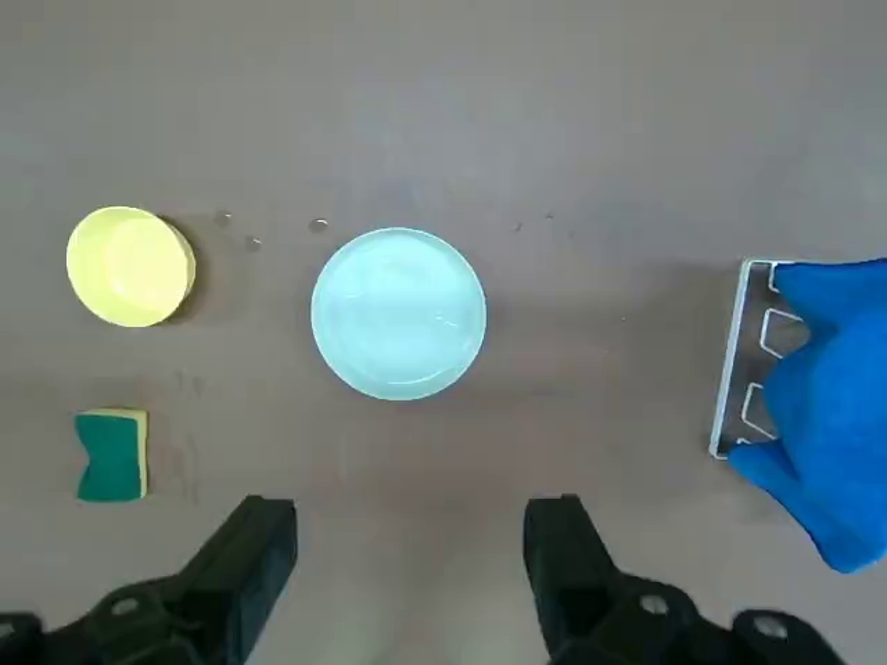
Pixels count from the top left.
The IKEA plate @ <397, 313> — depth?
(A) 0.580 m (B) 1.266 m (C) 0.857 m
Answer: A
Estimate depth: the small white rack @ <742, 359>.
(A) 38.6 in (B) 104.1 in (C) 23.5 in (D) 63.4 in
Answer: C
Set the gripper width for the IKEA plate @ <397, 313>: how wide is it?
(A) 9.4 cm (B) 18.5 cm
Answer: B
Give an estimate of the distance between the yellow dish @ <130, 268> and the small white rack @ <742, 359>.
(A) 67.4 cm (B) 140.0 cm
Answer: A
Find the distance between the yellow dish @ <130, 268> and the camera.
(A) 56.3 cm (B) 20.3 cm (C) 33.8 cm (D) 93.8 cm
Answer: A
